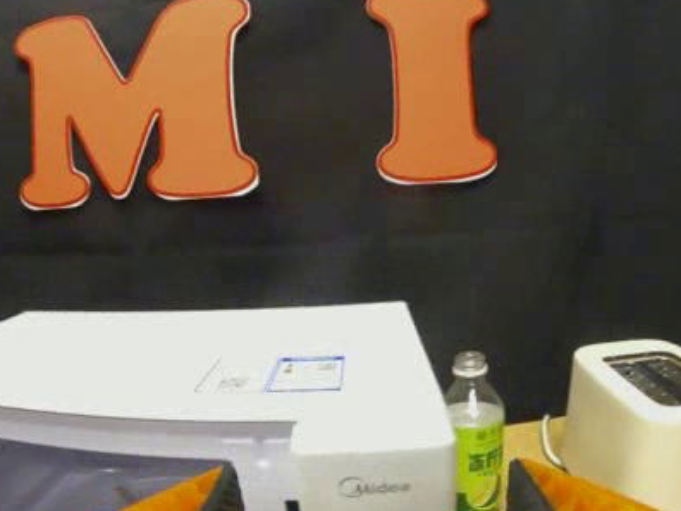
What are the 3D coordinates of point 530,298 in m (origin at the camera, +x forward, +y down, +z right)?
(0.711, 0.068, 0.256)

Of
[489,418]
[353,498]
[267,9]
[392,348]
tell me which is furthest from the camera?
[267,9]

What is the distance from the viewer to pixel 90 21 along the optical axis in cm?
65.3

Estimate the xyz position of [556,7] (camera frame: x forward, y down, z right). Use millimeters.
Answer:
(663, -395, 304)

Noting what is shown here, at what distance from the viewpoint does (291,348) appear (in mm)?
389

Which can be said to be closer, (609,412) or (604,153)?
(609,412)

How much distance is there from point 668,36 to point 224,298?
0.777 metres

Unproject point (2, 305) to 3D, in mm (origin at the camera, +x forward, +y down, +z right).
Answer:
(740, 94, -526)

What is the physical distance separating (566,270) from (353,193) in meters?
0.314

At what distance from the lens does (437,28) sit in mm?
665

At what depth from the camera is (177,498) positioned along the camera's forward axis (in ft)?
0.424

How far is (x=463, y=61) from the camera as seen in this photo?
0.673 meters

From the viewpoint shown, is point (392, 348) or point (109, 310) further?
point (109, 310)

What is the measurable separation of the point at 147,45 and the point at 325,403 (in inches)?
24.03

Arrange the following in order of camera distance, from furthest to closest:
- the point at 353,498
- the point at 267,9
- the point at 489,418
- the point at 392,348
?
the point at 267,9, the point at 489,418, the point at 392,348, the point at 353,498

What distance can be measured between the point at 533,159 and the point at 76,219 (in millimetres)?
635

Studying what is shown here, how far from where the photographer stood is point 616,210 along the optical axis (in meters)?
0.694

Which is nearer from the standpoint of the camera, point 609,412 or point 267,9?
point 609,412

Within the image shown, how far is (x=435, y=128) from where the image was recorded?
0.687 meters

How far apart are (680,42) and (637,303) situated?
0.455m

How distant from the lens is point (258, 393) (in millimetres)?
296

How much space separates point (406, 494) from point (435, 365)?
508mm

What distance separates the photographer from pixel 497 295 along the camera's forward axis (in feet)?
2.335
